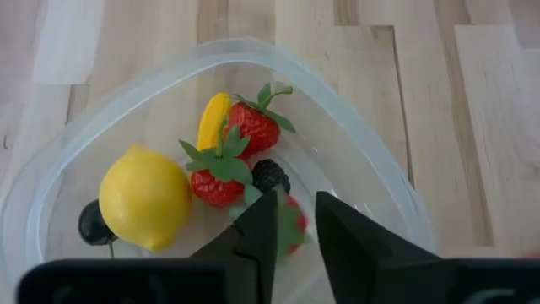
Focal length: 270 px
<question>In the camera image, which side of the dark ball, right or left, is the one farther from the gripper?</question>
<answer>left</answer>
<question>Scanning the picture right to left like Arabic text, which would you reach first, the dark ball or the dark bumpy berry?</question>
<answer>the dark bumpy berry</answer>
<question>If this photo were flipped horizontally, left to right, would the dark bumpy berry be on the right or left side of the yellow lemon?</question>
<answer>left</answer>
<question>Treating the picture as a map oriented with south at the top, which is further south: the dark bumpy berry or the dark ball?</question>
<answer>the dark bumpy berry</answer>
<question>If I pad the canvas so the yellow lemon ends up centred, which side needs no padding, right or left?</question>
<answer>right</answer>
